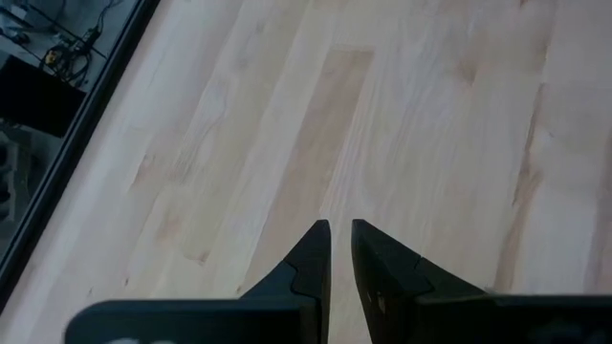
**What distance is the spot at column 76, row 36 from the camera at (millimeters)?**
2098 mm.

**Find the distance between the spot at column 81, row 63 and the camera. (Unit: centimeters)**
199.9 cm or so.

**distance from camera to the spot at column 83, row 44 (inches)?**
It's 80.8 in away.

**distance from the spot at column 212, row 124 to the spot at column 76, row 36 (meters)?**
Best guess: 2.458 m.

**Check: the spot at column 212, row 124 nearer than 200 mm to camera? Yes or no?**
no

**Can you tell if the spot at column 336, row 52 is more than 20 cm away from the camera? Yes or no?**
yes

